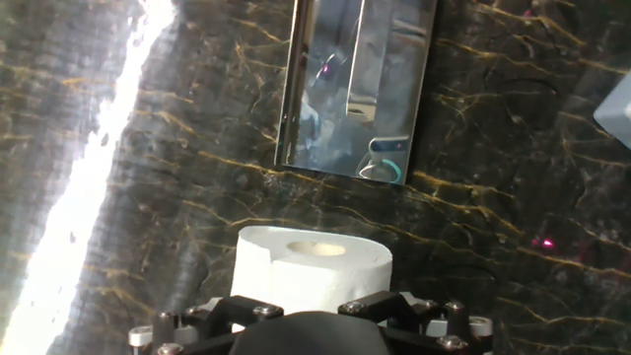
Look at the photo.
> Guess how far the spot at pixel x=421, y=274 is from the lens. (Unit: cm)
I'd estimate 34.5 centimeters.
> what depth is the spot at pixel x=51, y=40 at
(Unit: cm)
34.8 centimeters, roughly.
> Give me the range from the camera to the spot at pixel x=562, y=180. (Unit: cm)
Roughly 33.5 centimeters.
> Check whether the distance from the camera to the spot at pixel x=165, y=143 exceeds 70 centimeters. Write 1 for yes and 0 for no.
0
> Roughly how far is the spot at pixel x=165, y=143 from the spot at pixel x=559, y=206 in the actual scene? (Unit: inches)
12.0 inches or so.
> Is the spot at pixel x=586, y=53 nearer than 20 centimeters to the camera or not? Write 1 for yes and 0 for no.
0
